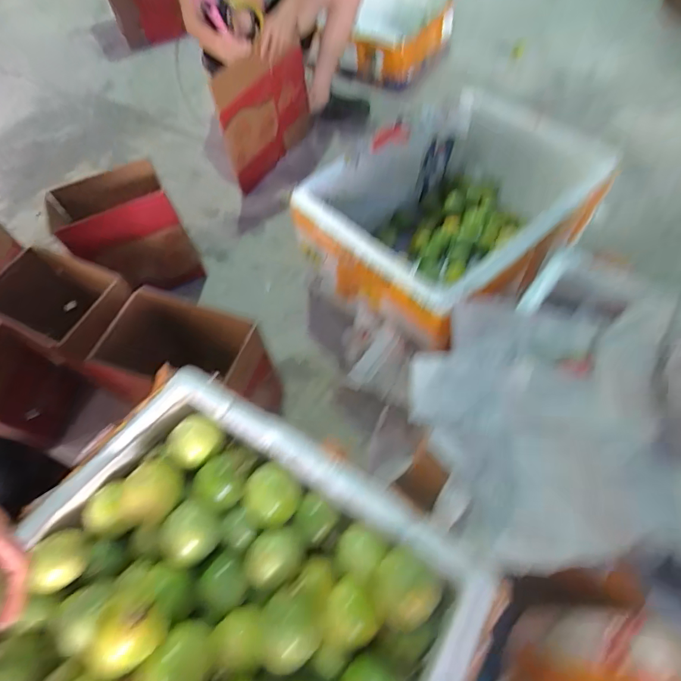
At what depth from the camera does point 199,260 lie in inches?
44.89

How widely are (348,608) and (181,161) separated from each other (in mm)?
1509

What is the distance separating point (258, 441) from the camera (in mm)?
486

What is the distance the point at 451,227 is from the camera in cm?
115.1

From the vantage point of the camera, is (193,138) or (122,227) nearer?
(122,227)

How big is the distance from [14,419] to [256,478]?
725 millimetres

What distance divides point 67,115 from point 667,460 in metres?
2.300

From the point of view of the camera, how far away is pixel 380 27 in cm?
209.8

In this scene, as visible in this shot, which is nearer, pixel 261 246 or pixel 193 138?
pixel 261 246

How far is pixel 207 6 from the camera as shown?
985 mm

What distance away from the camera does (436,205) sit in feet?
3.857

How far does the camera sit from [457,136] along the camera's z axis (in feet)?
3.623

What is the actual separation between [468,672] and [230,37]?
1.331 metres

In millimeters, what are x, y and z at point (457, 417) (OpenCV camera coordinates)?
(168, 111, 589)

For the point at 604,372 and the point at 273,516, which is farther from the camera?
the point at 604,372

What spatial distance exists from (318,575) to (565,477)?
0.311 metres

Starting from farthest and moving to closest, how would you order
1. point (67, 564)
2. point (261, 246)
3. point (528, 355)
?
point (261, 246), point (528, 355), point (67, 564)

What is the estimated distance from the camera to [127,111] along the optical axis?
1644mm

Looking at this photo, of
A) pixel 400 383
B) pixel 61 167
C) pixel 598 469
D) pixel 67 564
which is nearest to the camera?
pixel 67 564

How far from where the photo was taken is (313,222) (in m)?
0.834

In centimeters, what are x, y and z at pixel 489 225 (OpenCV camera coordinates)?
(41.1, -31.9, 113.8)

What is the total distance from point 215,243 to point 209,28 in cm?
57.0

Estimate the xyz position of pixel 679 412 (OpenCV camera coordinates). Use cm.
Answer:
(39.0, 8.3, 47.3)
